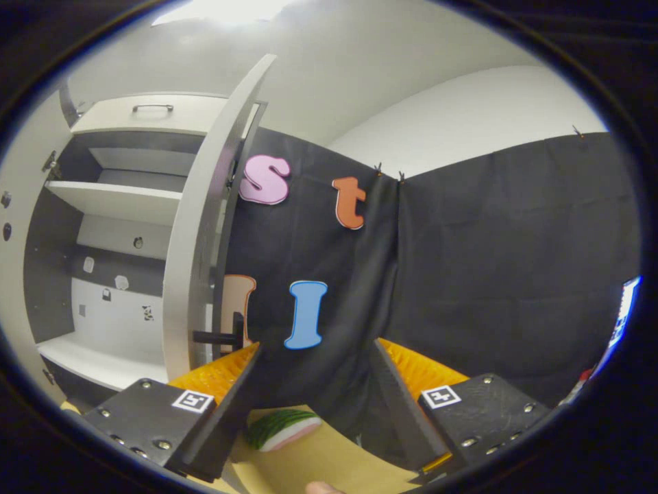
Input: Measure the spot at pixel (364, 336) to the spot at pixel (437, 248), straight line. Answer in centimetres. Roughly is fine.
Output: about 51 centimetres
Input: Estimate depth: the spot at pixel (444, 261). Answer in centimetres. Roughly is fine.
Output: about 78 centimetres
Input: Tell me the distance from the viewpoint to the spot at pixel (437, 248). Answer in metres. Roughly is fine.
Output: about 0.82 metres
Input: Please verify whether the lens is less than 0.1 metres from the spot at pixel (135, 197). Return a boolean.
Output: false
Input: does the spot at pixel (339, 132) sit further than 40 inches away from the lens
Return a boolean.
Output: true
